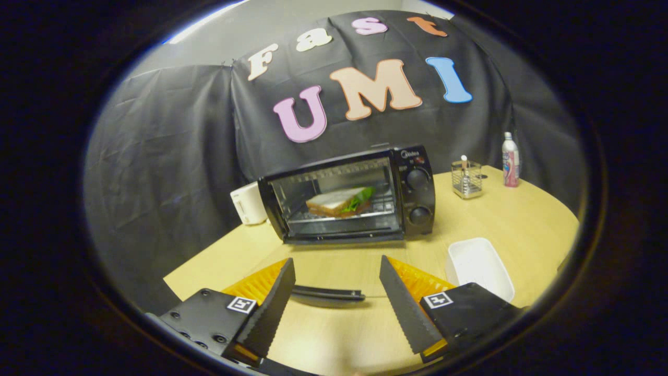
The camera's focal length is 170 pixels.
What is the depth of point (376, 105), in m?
0.646
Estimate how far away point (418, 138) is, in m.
0.653
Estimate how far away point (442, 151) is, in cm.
64.2
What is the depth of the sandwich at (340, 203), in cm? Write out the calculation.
Real span ≈ 13.3 cm
Edge pixels: (308, 208), (369, 199)
Span in pixels = sqrt((369 - 308)^2 + (208 - 199)^2) = 62 px
Depth = focal length * real span / span in pixels = 170 * 13.3 / 62 = 36.5 cm
